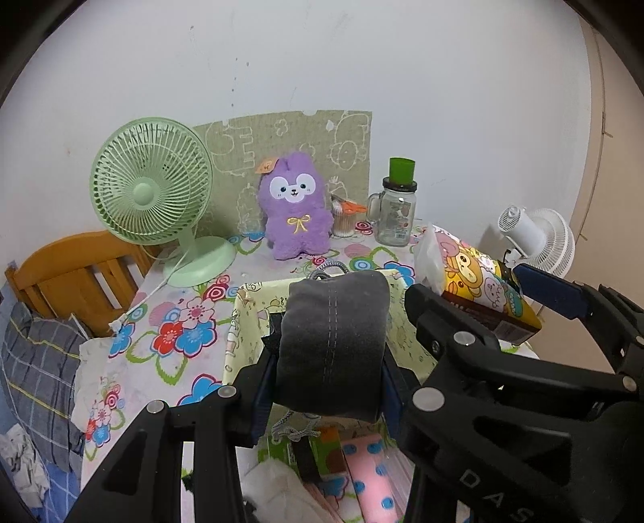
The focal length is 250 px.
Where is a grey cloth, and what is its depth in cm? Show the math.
Pixel: (334, 324)
Opposite edges: (281, 337), (384, 347)
Size in pixels = √((384 − 281)² + (347 − 337)²) = 103 px
Physical size ≈ 4.1 cm
Distance from the camera = focal length × physical size / size in pixels = 250 × 4.1 / 103 = 10.0 cm
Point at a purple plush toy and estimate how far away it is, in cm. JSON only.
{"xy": [292, 193], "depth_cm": 45.5}
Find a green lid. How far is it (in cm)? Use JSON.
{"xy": [401, 167], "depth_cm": 42.6}
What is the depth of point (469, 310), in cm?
9.0
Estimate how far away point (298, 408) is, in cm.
9.0
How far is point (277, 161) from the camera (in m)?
0.470
